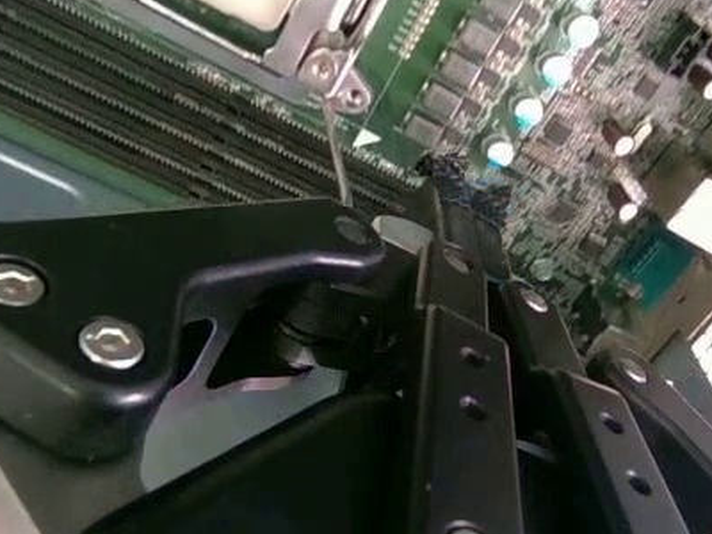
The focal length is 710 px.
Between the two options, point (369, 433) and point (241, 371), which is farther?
point (241, 371)

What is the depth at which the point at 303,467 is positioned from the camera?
0.07 m

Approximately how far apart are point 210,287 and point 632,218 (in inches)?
6.19

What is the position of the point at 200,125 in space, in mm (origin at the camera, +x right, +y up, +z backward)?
(-46, 42, -212)

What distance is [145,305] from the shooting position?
80mm

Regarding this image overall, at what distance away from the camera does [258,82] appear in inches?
8.07

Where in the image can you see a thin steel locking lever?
[337, 152]

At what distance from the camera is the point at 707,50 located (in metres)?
0.19

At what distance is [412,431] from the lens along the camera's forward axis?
0.08 metres

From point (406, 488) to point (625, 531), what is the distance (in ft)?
0.08

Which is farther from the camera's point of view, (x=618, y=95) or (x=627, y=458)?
(x=618, y=95)

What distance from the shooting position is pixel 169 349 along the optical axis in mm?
76

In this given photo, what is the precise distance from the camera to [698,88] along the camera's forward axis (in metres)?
0.19

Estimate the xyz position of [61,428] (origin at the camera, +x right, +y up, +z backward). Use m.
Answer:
(-0.028, -0.016, -0.070)

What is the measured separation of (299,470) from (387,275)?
0.05 meters

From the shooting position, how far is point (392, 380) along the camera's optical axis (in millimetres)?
97

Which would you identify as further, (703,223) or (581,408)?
(703,223)
